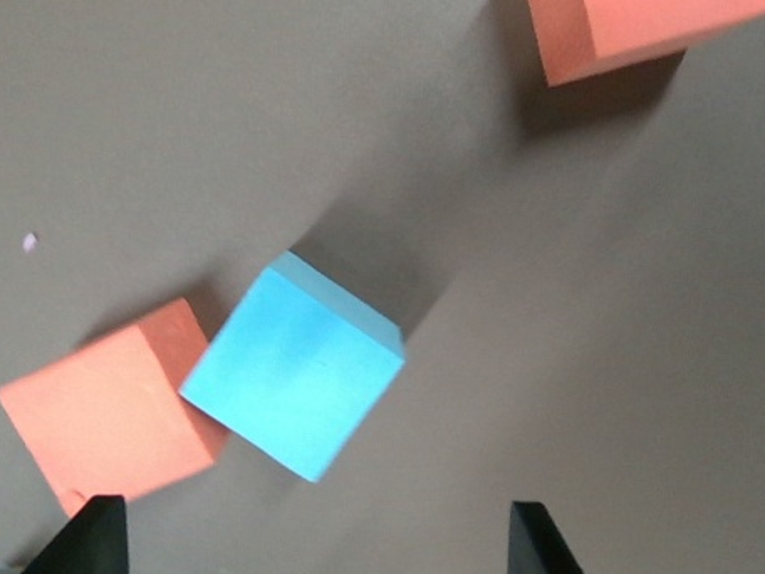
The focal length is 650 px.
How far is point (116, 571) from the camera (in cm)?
14.4
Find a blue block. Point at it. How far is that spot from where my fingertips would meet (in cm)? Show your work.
Where the fingertips would meet: pixel (318, 535), depth ≈ 16.4 cm
Blue block: pixel (292, 368), depth ≈ 24.0 cm
Forward = object depth - fingertip depth = 24.0 - 16.4 = 7.6 cm
Right of the fingertips ≈ -1.4 cm
Down from the fingertips ≈ -3.3 cm
Straight-line distance = √(forward² + right² + down²) = √(7.6² + (-1.4)² + (-3.3)²) = 8.4 cm
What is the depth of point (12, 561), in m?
0.32
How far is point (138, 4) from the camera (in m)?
0.28
